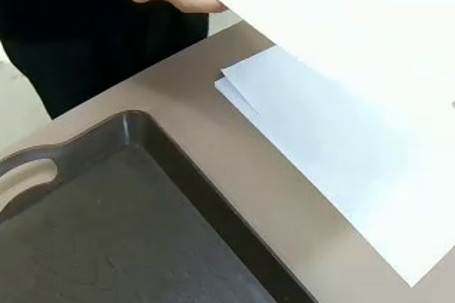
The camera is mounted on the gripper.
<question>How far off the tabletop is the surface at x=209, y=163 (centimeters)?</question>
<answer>It's 0.0 cm up.</answer>
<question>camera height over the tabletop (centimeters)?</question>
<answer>It's 43.8 cm up.</answer>
